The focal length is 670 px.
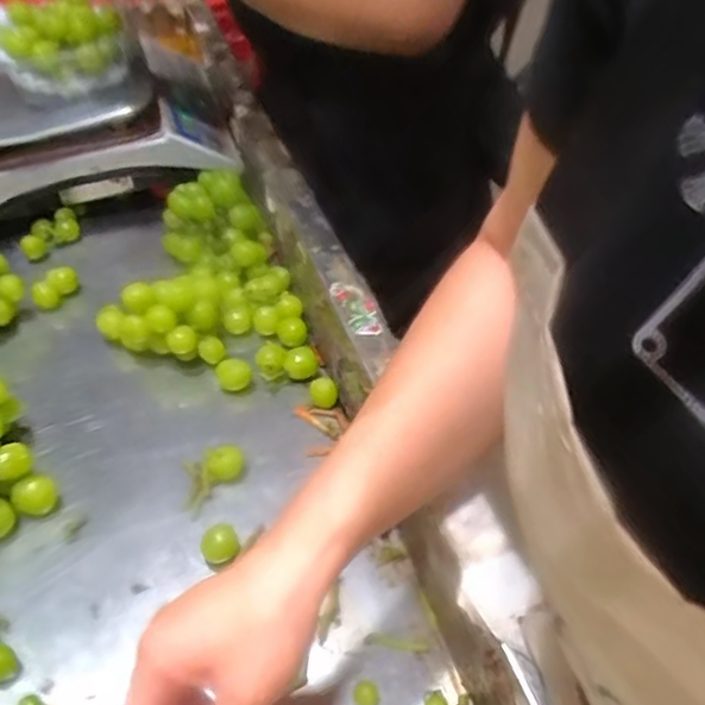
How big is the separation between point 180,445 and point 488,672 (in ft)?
0.964

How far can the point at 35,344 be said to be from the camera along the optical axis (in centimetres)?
62.3

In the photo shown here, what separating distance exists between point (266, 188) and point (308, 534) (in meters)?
0.453

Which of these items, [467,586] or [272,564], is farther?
[467,586]

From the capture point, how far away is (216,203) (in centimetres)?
68.1

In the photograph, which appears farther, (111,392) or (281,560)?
(111,392)

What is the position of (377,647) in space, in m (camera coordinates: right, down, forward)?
(0.015, 0.186, 0.410)

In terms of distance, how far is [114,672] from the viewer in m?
0.399

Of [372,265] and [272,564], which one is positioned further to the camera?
[372,265]

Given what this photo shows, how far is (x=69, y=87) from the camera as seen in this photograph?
73.1cm

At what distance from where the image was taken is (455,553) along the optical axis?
1.206ft

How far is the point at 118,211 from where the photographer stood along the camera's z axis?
758mm

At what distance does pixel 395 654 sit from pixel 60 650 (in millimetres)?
218

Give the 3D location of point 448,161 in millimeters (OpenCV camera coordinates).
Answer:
(110, -222, 836)

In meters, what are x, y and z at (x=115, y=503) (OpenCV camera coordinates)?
(-0.180, 0.115, 0.491)

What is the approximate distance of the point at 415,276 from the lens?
2.894ft

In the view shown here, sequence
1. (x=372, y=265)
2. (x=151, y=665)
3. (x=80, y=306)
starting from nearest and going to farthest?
(x=151, y=665) → (x=80, y=306) → (x=372, y=265)

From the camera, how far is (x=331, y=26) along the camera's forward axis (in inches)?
22.40

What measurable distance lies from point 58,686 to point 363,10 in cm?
53.8

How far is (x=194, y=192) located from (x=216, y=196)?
0.022 m

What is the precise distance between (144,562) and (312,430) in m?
0.165

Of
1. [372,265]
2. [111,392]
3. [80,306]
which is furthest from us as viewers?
[372,265]

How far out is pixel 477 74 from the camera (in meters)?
0.807
